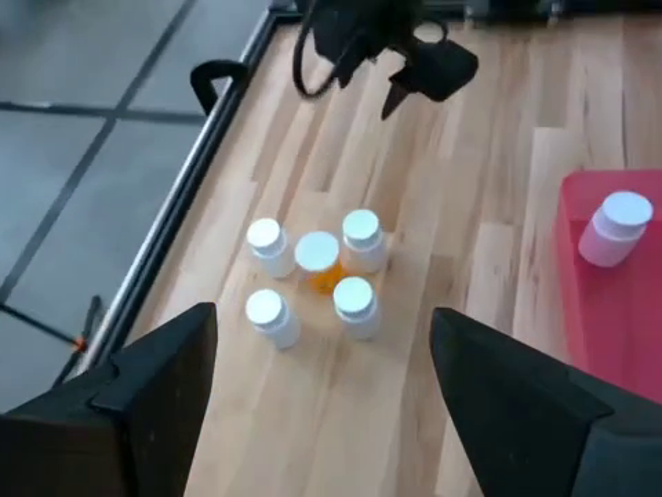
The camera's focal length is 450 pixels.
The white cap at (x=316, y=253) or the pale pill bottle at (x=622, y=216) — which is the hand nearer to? the white cap
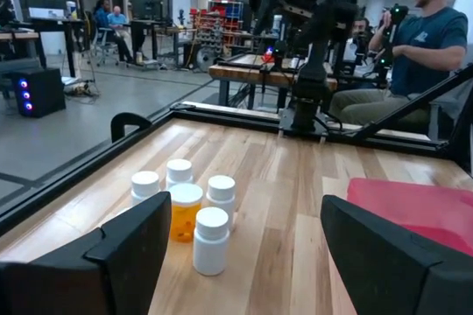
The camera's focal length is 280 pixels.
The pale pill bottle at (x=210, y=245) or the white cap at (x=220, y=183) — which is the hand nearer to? the pale pill bottle
